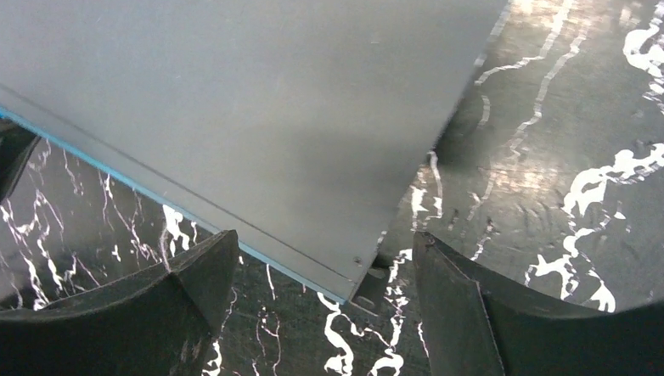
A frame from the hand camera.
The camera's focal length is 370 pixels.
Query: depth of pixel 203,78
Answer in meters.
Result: 0.196 meters
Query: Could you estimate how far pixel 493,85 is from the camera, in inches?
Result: 7.7 inches
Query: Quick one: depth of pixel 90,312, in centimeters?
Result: 6.8 centimeters
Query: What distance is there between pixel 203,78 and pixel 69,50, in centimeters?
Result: 8.9 centimeters
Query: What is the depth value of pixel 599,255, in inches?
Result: 8.1 inches
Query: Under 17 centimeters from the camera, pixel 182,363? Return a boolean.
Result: True
